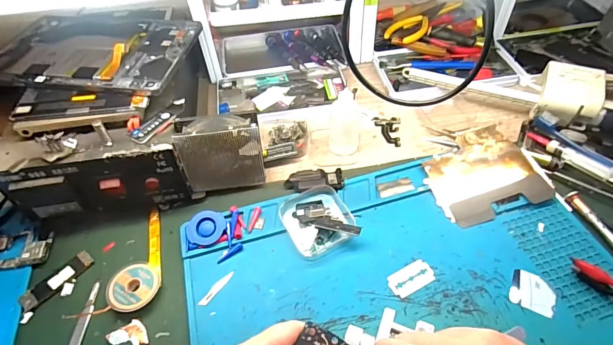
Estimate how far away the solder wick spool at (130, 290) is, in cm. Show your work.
Opposite edges: (106, 287), (159, 287)
Real size ≈ 4.8 cm
Size in pixels = 159 − 106 = 53 px
Focal length ≈ 370 px
Distance = focal length × real size / size in pixels = 370 × 4.8 / 53 = 33.5 cm
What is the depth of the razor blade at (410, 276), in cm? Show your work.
Opposite edges: (391, 290), (430, 267)
Real size ≈ 4.2 cm
Size in pixels = √((430 − 391)² + (290 − 267)²) = 45 px
Distance = focal length × real size / size in pixels = 370 × 4.2 / 45 = 34.5 cm
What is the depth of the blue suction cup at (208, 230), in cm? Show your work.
Opposite edges: (185, 227), (226, 227)
Real size ≈ 4.1 cm
Size in pixels = 226 − 185 = 41 px
Distance = focal length × real size / size in pixels = 370 × 4.1 / 41 = 37.0 cm
